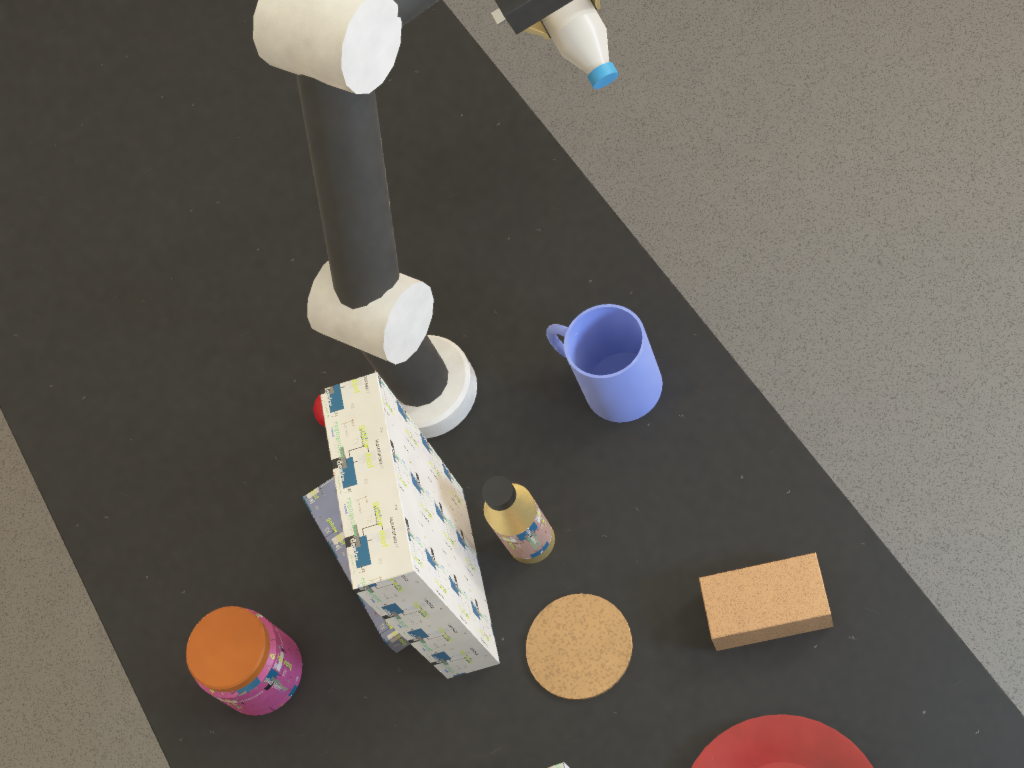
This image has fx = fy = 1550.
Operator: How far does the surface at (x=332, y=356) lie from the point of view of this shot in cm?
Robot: around 171 centimetres
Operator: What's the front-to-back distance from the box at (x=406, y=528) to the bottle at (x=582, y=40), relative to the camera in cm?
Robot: around 32 centimetres
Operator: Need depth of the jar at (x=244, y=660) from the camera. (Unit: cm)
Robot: around 147 centimetres
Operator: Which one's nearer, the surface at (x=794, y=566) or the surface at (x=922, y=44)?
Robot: the surface at (x=794, y=566)
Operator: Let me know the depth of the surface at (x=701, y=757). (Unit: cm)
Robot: around 140 centimetres
